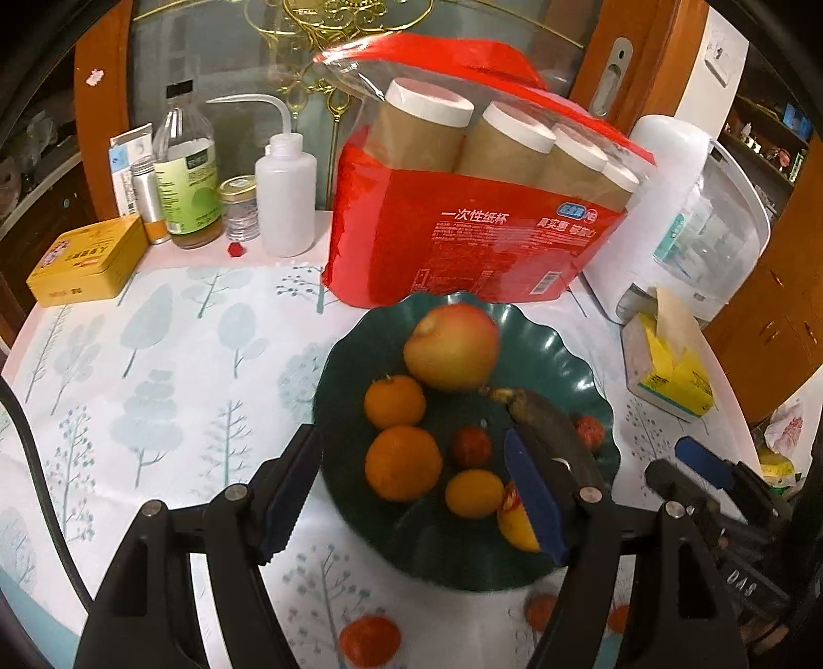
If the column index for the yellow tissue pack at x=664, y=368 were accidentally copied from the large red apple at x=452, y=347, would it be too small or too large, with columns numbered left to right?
Too small.

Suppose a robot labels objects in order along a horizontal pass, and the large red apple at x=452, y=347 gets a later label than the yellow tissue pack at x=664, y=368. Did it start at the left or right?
Right.

